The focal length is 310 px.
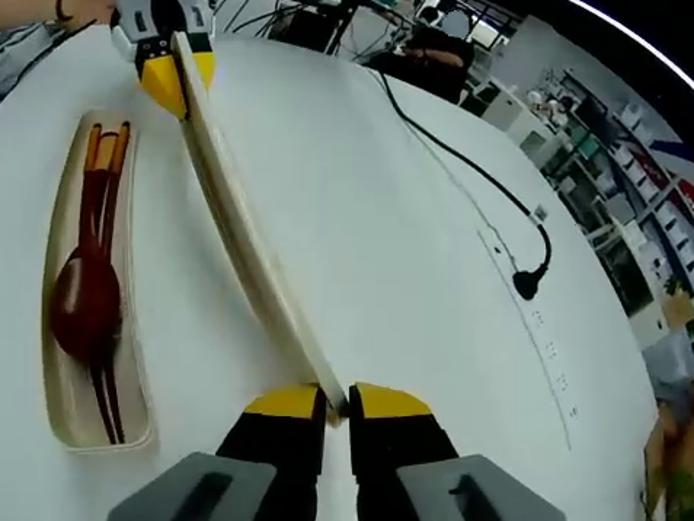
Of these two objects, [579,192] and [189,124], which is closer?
[189,124]

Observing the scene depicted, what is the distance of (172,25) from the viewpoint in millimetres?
145

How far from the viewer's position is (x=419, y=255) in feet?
0.867

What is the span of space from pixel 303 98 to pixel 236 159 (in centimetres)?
17.1

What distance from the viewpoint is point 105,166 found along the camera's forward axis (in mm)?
157

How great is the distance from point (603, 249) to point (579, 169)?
1.617 meters

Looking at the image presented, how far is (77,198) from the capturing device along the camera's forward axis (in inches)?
5.57

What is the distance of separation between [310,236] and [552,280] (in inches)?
14.62

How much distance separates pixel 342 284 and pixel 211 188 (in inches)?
4.17

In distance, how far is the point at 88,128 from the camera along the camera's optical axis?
0.539ft

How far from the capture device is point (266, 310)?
133 millimetres

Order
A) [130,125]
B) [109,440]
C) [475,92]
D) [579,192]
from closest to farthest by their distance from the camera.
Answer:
[109,440] → [130,125] → [475,92] → [579,192]

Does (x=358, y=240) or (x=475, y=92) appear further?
(x=475, y=92)

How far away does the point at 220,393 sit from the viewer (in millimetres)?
133

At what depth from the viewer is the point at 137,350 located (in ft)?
0.401

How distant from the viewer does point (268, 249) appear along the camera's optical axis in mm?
134

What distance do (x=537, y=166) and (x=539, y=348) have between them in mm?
3724

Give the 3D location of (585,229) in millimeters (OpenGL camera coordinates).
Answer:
(3210, 373, -3189)

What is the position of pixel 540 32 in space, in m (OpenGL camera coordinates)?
(3.307, 3.759, -3.286)

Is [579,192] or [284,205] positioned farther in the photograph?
[579,192]

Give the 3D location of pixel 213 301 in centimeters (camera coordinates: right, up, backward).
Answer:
(-7.5, -2.4, -15.9)

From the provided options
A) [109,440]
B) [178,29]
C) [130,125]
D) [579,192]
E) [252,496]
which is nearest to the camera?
[252,496]

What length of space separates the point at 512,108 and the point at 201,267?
321.3 cm
